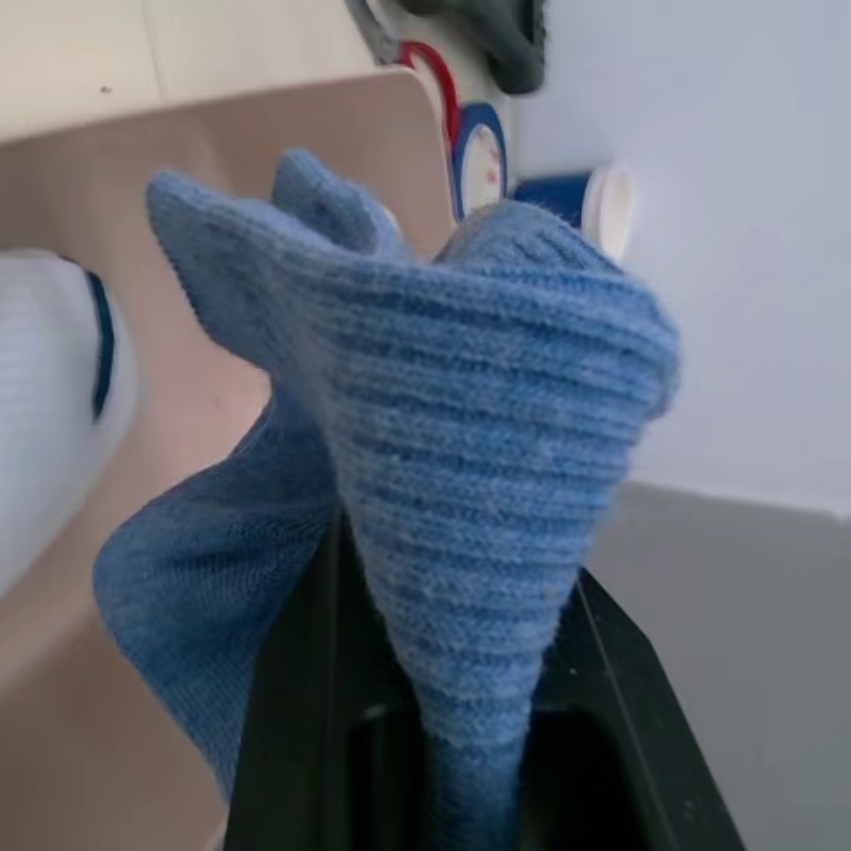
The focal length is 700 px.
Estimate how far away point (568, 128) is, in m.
0.573
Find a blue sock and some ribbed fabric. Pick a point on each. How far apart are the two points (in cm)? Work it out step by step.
Blue sock: pixel (197, 575), depth ≈ 10.2 cm
Ribbed fabric: pixel (481, 389), depth ≈ 5.3 cm
Offset in the image plane ≈ 4.2 cm
Depth offset = 10.2 - 5.3 = 4.9 cm
Straight-line distance = √(offset in the image plane² + depth offset²) = √(4.2² + 4.9²) = 6.5 cm
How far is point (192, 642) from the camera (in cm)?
10.0
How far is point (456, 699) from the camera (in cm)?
5.5
